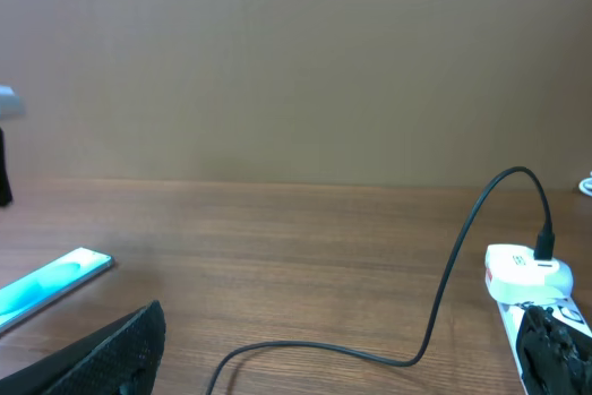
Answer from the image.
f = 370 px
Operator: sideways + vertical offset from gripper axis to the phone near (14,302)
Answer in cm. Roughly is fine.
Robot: left by 34 and down by 19
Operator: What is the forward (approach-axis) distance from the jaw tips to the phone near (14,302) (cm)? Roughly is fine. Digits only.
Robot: 22
